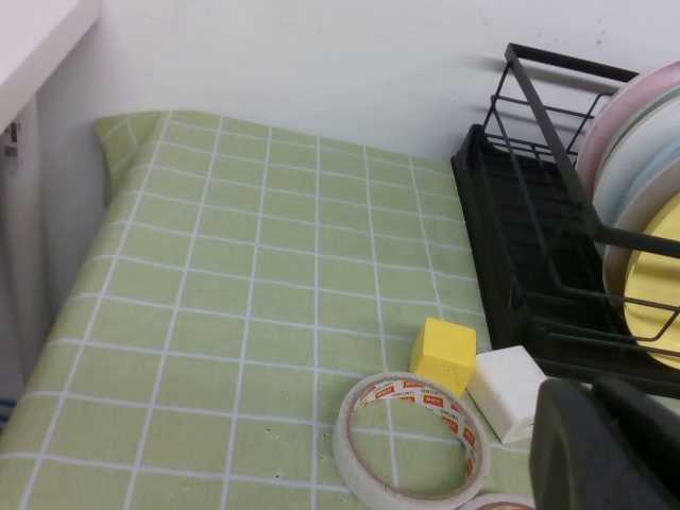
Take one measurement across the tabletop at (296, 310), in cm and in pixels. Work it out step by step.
Actual span: about 31.3 cm
Edge pixels: (61, 310), (482, 310)
Span in the image = 482 - 61 = 421 px
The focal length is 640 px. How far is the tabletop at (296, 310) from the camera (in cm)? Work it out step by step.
Depth = focal length * actual span / span in the image = 640 * 31.3 / 421 = 47.6 cm
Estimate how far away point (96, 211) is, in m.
0.743
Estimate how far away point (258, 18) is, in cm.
62.2
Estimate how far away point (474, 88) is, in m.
0.688
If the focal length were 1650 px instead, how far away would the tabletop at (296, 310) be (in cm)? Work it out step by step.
Depth = focal length * actual span / span in the image = 1650 * 31.3 / 421 = 122.7 cm
